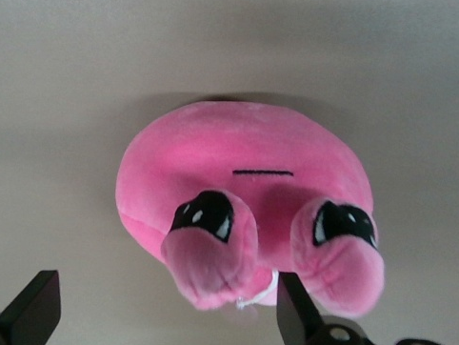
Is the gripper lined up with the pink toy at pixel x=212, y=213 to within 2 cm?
no
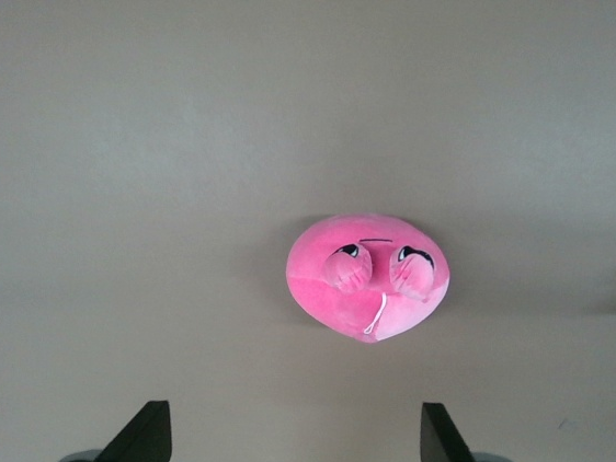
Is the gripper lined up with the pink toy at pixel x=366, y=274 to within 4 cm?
no
